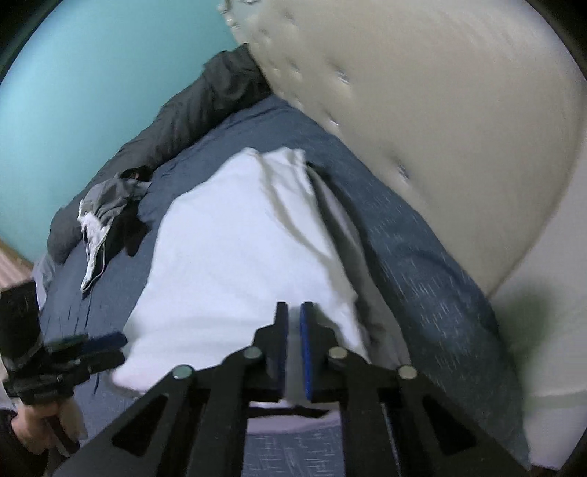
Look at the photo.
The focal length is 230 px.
the point at <443, 261> depth from viewpoint ... 0.164 m.
Euclidean distance the point at <443, 261> to the point at <269, 360> ... 0.166 m.
distant one of the point at <352, 362>, the point at <157, 261> ... The point at <157, 261>.
distance camera to the point at <312, 384> ... 0.062 m.
the point at <269, 360> z distance from camera ... 0.073 m.
